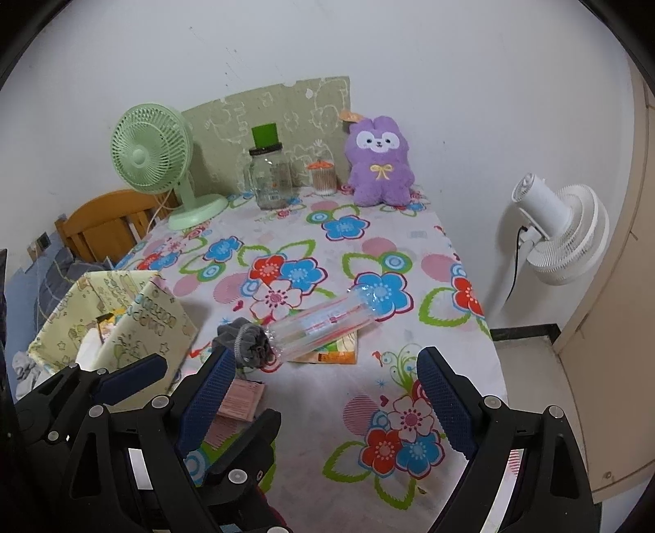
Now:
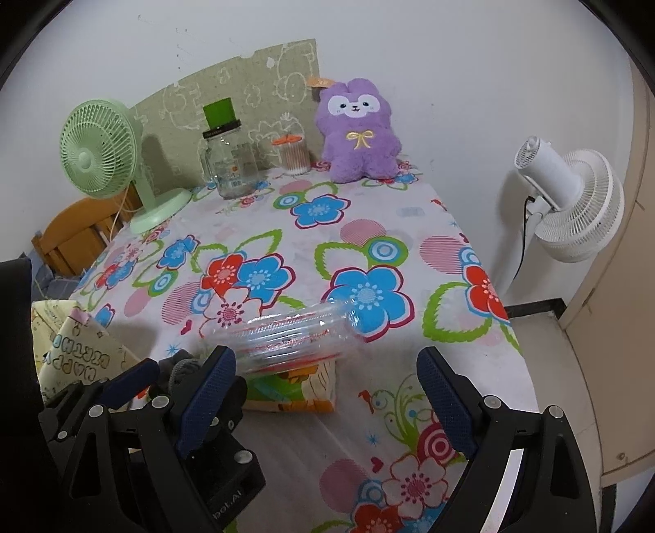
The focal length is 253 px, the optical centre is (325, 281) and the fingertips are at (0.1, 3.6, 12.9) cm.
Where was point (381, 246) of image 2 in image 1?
[392, 258]
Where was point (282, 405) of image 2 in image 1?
[321, 354]
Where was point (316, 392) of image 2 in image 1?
[346, 346]
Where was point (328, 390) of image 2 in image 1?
[354, 344]
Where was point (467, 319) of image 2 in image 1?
[451, 312]
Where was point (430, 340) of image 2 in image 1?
[423, 324]
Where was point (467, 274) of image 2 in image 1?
[455, 283]
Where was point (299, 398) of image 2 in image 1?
[334, 349]
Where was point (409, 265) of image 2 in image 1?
[412, 273]
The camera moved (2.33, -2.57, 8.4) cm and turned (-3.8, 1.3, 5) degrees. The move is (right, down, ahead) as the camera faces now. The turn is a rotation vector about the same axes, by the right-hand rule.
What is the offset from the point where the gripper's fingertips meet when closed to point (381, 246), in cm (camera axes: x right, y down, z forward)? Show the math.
Same point in image 1: (392, 258)
Lens distortion: small
Without the rotation = (392, 258) rotated by (3.8, -1.3, -5) degrees = (383, 236)
Disparity in y = 236 - 246 = -10 px
Pixels from centre = 236 - 281 = -45 px
Depth = (focal length * move down - pixels from centre * move ahead) / disparity = (253 * (-2.57) - (-45) * 8.4) / (-10) = (-650.21 - (-378)) / (-10) = -272.21 / (-10) = 27.2 cm
Right of the camera = (x - centre x) * depth / focal length = (381 - 325) * 27.2 / 253 = 6.0 cm
Down from the camera = (y - centre y) * depth / focal length = (246 - 281) * 27.2 / 253 = -3.8 cm
Offset = (right, down, depth) - fingertips = (6.0, -3.8, 27.2) - (0.1, 3.6, 12.9) = (5.9, -7.4, 14.3) cm
Would the fingertips close on that exact spot? no
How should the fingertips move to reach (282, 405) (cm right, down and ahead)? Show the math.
Same point in image 1: (321, 354)
Lens distortion: too large to triangulate
Depth ≈ 14.3 cm
Right of the camera ≈ -2.7 cm
Down from the camera ≈ 7.7 cm
Offset = (right, down, depth) - fingertips = (-2.7, 7.7, 14.3) - (0.1, 3.6, 12.9) = (-2.8, 4.1, 1.4) cm
Would the fingertips close on that exact spot? no
